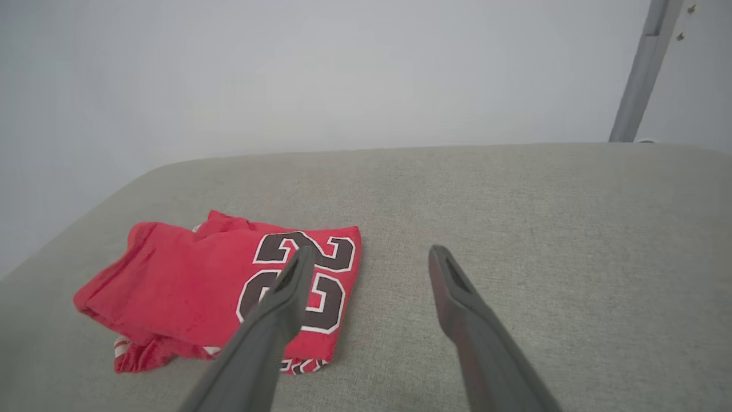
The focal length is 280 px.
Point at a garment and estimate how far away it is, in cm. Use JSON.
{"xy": [217, 292], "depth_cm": 22.5}
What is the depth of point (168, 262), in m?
0.25
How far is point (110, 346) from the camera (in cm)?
28.0
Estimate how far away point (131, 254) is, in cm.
25.5
